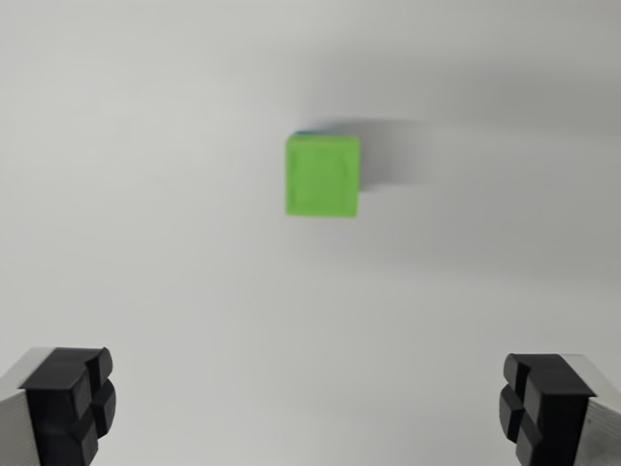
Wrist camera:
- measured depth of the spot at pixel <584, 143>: 18 in
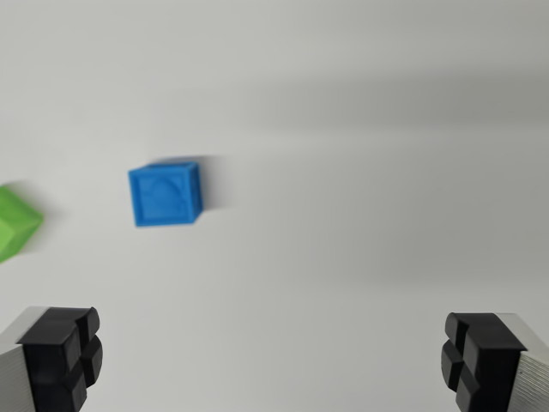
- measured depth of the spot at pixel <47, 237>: 18 in
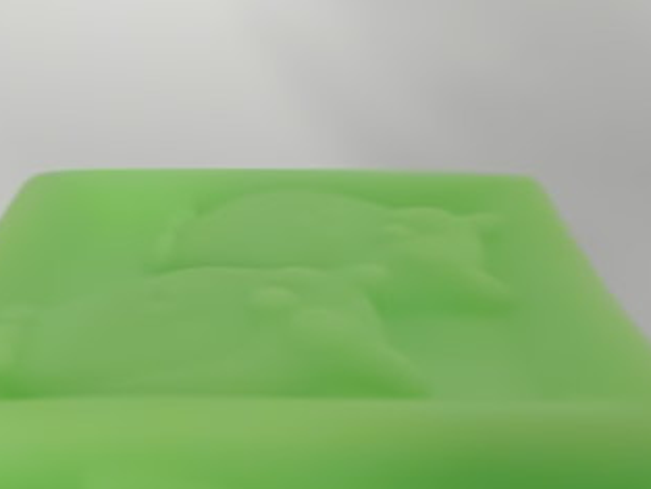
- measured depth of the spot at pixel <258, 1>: 9 in
